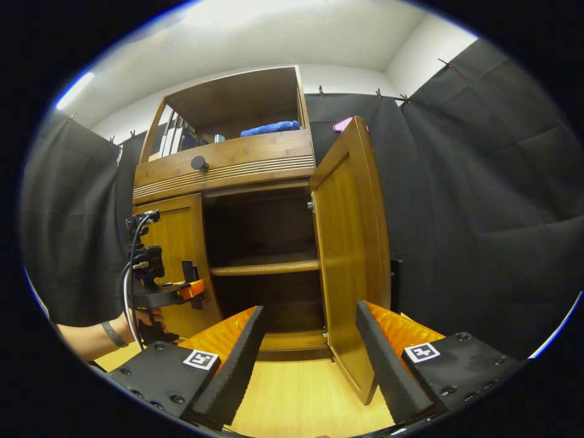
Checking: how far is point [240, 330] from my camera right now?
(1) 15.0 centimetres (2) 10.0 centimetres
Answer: (2)
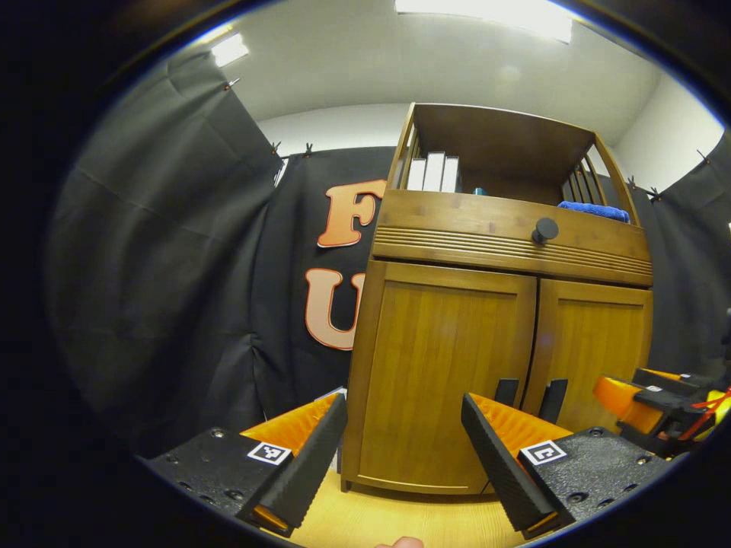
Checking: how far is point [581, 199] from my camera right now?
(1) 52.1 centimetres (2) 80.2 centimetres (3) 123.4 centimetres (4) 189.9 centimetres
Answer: (1)
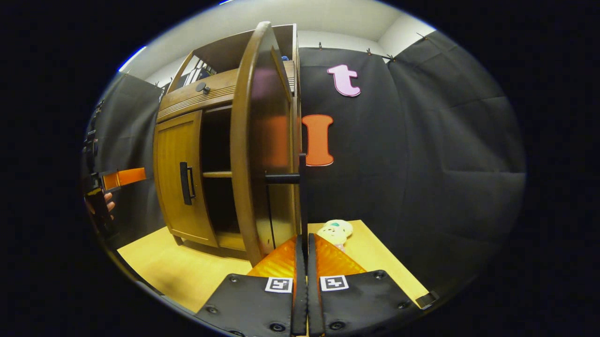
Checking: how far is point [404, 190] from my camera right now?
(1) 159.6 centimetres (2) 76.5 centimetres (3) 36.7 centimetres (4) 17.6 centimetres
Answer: (2)
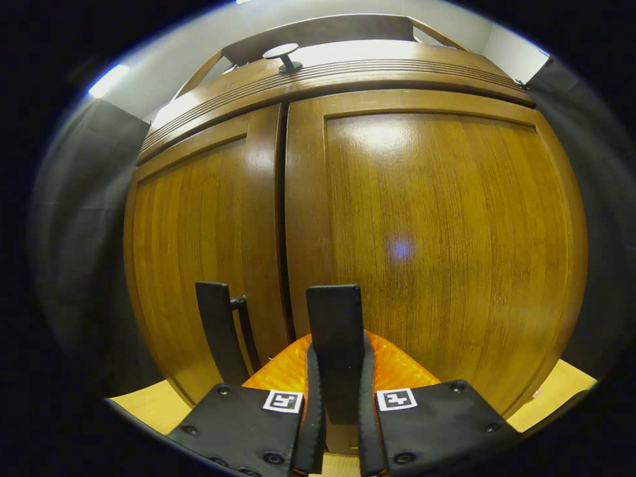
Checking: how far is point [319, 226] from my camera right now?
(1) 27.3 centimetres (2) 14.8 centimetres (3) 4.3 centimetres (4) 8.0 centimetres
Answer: (2)
